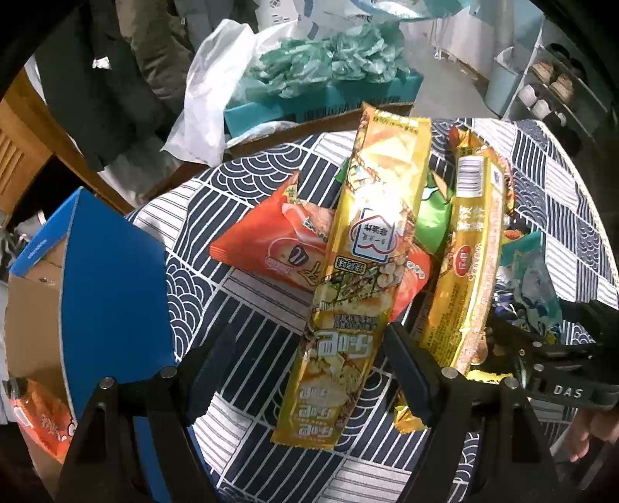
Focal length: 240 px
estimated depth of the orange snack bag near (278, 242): 0.153 m.
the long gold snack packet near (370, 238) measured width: 0.037 m.
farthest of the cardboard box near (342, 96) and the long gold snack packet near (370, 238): The cardboard box.
